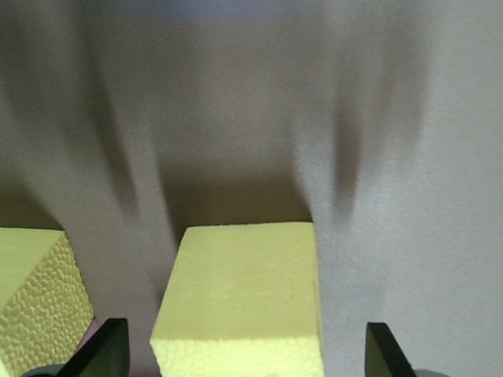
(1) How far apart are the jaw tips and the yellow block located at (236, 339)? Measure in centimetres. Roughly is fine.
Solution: 4
